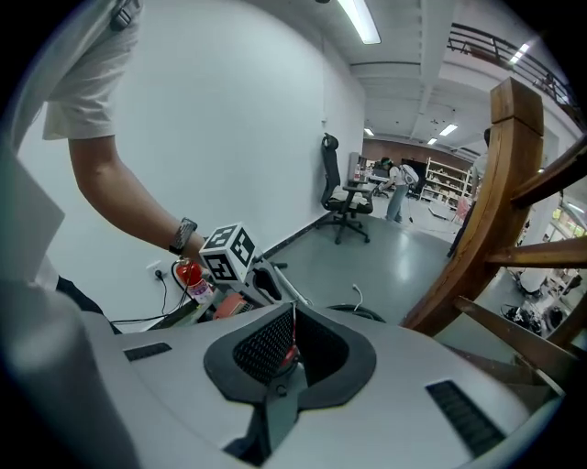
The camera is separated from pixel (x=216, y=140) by 60.3 cm.
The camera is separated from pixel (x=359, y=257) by 132.9 cm.
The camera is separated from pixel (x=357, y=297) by 93.7 cm.
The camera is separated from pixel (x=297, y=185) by 127.6 cm.
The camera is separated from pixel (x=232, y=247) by 19.7 cm.
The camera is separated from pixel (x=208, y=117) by 51.4 cm.
